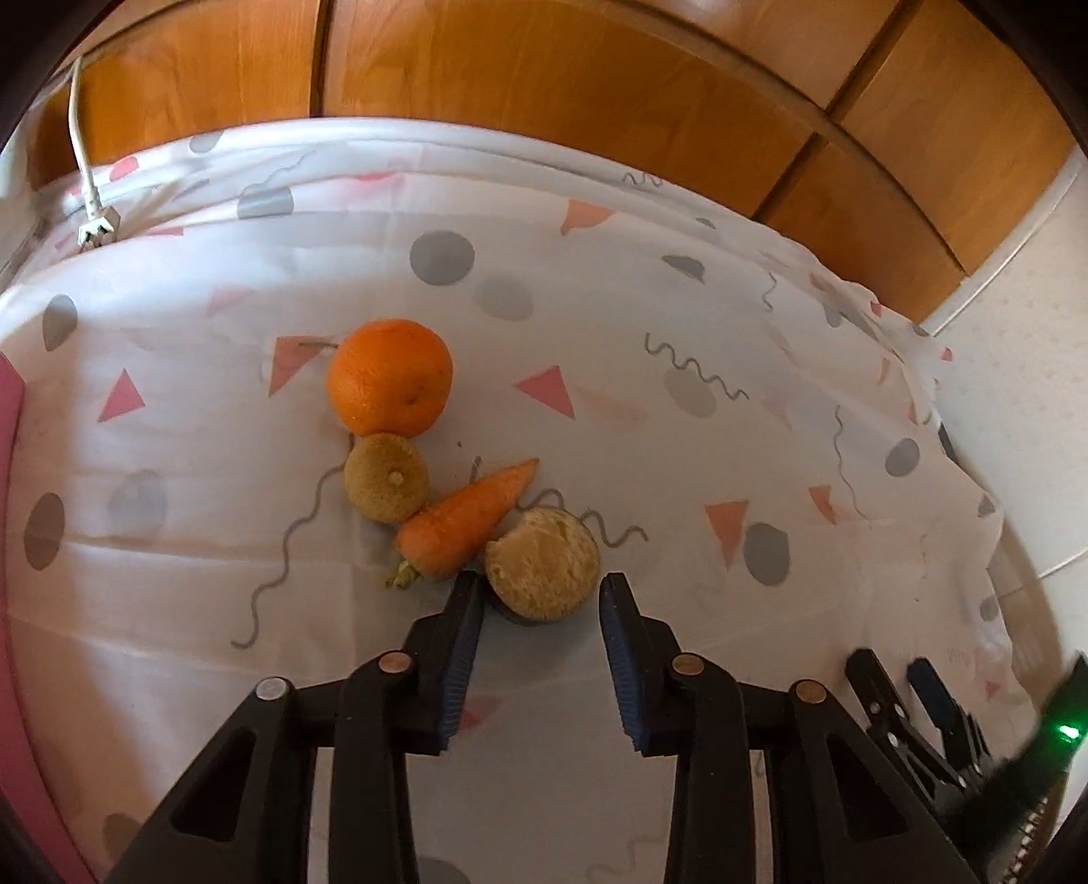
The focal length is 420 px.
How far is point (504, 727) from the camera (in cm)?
10.5
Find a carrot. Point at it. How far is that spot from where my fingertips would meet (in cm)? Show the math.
Where the fingertips would meet: pixel (540, 582), depth ≈ 13.1 cm
Carrot: pixel (447, 532), depth ≈ 11.0 cm
Ahead = object depth - fingertip depth = 11.0 - 13.1 = -2.1 cm
Right of the fingertips ≈ -2.5 cm
Down from the fingertips ≈ -1.9 cm
Distance = √(ahead² + right² + down²) = √((-2.1)² + (-2.5)² + (-1.9)²) = 3.8 cm
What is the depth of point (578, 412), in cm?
16.4
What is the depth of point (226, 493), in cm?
10.7
